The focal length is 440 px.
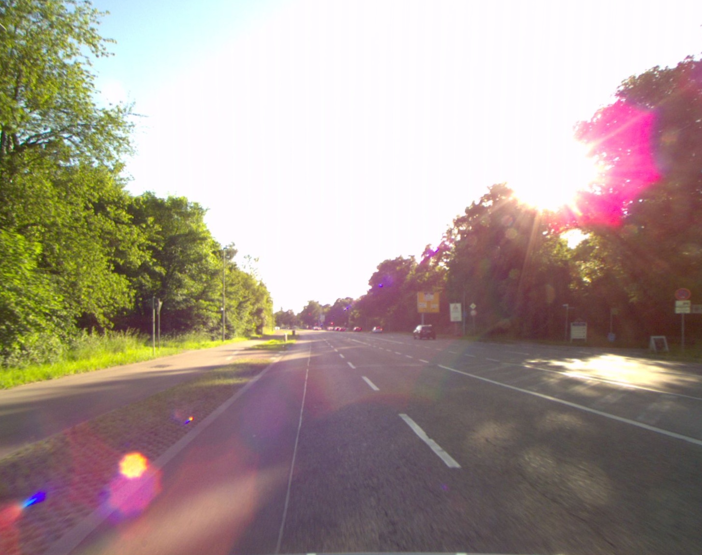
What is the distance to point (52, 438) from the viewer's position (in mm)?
6233

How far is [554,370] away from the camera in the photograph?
53.3 ft

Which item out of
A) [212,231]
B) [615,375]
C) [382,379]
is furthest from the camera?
[212,231]

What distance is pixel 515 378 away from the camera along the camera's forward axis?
541 inches

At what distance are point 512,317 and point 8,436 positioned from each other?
54.3m

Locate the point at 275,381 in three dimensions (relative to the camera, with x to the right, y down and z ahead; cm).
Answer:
(-244, 331, 1369)

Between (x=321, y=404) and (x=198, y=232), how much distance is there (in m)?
31.0

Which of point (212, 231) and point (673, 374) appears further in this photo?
point (212, 231)

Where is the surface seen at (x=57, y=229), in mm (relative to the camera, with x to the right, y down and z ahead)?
(-13652, -2199, 19825)

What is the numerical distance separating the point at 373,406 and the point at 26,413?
691 cm

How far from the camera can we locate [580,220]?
3493cm

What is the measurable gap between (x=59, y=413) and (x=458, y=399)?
8322 millimetres

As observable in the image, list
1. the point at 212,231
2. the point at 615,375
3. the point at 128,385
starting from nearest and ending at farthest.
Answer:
the point at 128,385 < the point at 615,375 < the point at 212,231

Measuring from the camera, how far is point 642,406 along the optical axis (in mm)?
9138

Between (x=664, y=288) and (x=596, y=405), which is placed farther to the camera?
(x=664, y=288)

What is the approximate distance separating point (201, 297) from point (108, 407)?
106ft

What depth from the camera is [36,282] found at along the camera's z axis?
13889mm

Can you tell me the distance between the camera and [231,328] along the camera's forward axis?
44.8 meters

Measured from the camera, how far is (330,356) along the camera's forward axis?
80.3ft

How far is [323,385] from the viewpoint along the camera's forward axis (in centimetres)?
1243

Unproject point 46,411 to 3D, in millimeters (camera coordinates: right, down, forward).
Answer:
(-6140, 2673, 8134)

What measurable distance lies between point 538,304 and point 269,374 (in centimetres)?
3174

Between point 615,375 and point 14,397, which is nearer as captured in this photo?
point 14,397
